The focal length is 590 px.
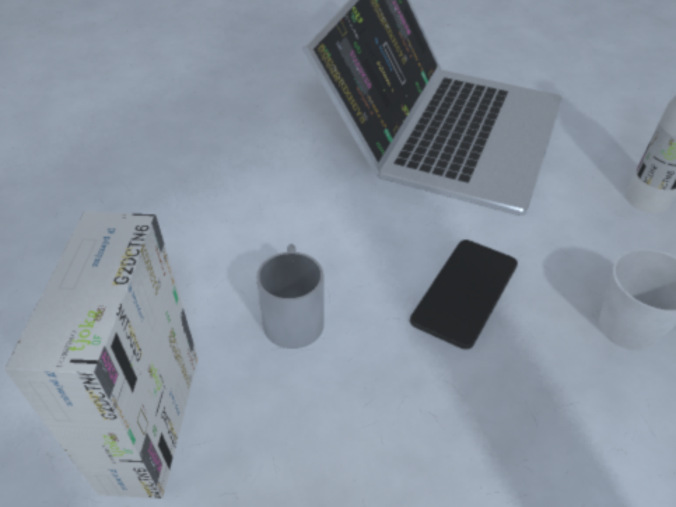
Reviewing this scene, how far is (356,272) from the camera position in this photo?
727mm

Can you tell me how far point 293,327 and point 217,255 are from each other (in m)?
0.181

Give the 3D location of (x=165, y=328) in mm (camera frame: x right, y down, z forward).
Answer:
(-153, 67, 520)

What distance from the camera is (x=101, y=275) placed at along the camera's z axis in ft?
1.440

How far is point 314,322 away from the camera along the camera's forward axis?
0.627m

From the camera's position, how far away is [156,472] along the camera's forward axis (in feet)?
1.646

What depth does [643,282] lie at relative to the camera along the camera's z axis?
66.4 cm

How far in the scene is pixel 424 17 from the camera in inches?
48.32

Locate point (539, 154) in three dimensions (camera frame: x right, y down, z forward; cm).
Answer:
(29.6, -14.3, 88.3)

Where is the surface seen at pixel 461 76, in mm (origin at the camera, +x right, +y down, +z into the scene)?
(211, -300, 1041)

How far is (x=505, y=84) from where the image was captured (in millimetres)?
1023

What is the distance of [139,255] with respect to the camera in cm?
45.4

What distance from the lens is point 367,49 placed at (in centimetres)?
87.5
